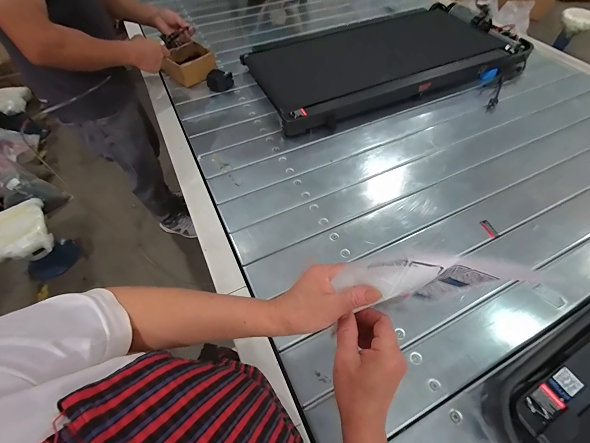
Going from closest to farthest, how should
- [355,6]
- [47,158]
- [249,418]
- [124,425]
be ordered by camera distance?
[124,425] → [249,418] → [355,6] → [47,158]

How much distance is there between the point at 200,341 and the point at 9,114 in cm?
254.7

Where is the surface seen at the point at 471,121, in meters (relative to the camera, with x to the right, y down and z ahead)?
(0.617, -0.349, 0.985)

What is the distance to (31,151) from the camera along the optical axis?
1.701 m

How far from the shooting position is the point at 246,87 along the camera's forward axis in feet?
3.720

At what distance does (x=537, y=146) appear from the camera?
89.8 centimetres

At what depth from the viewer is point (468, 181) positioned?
2.648 ft

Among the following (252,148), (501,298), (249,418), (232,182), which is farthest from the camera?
(252,148)

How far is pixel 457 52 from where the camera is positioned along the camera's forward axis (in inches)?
45.32

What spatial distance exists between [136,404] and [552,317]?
752 mm

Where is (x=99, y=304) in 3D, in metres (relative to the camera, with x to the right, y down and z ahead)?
(-0.194, 0.082, 0.279)

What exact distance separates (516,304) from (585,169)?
0.568 meters

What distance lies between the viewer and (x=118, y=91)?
1203 mm

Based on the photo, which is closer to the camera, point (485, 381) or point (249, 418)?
point (249, 418)

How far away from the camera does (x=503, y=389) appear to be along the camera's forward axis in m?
0.462

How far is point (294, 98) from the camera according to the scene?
3.410 feet

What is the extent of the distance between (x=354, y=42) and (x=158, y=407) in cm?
127.7

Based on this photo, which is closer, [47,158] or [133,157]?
[133,157]

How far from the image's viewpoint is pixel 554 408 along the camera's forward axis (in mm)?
430

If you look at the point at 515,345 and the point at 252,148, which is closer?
the point at 515,345

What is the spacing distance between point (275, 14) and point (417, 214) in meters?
1.668

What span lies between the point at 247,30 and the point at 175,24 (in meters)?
0.737

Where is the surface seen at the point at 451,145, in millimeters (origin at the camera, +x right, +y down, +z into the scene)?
(511, -247, 920)
